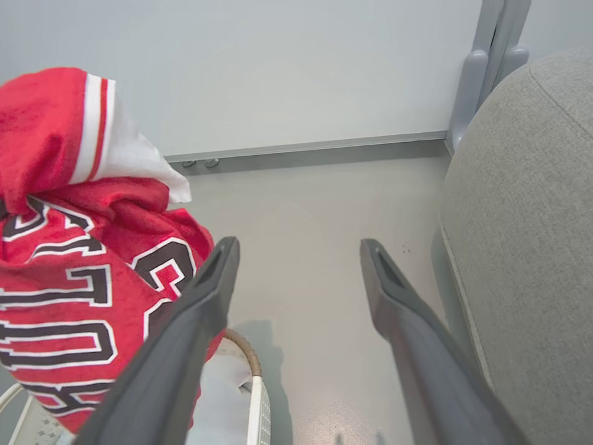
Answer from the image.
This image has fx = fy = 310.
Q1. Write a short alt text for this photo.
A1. A red garment with bold lettering hangs over a white basket beside a gray padded surface, seen between two gripper fingers.

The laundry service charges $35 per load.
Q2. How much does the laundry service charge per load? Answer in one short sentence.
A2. The laundry service charges $35 per load.

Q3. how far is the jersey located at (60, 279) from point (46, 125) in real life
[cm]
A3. 7.9 cm

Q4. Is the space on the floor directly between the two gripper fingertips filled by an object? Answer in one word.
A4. No

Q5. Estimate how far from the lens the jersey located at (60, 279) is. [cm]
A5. 15.5 cm

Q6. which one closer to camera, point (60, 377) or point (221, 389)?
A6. point (60, 377)

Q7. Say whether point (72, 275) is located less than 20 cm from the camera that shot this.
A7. yes

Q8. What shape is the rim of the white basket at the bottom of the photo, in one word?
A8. Curved

